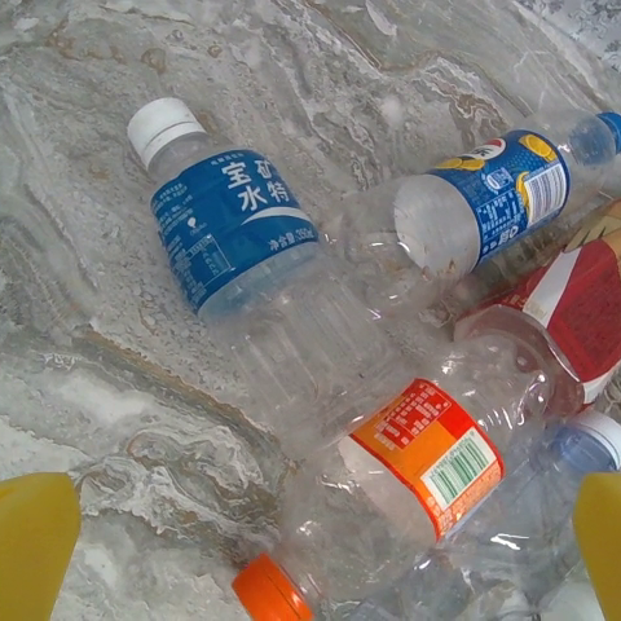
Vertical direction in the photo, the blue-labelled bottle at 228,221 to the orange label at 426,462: down.
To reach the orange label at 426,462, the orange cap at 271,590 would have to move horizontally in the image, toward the right.
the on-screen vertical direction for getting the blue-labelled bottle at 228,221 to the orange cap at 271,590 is down
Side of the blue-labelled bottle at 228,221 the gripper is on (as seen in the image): right
